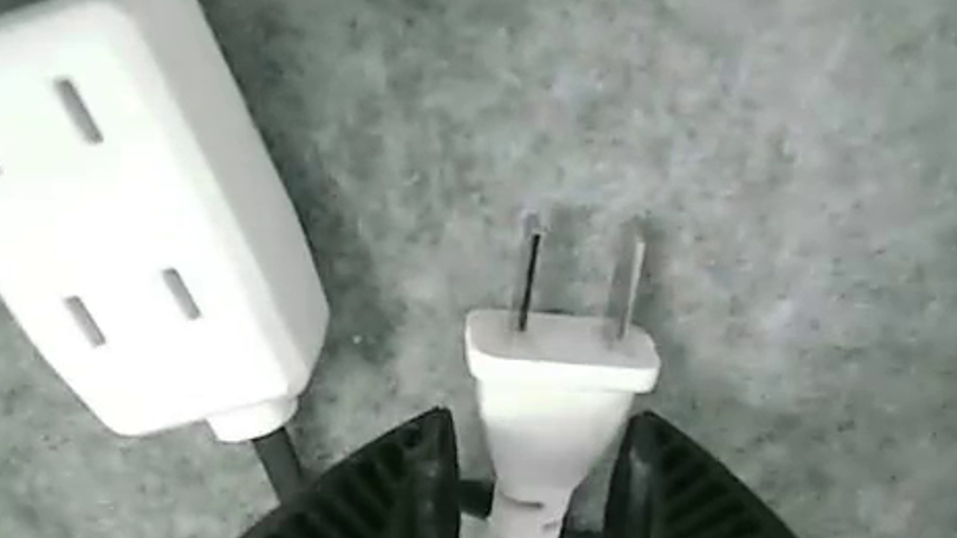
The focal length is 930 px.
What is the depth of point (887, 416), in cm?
13.1
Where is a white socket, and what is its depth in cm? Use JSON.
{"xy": [108, 201], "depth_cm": 9.8}
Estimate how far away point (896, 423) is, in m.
0.132
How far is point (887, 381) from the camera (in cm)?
12.9
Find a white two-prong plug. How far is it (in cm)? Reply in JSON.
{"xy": [559, 379], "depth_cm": 11.6}
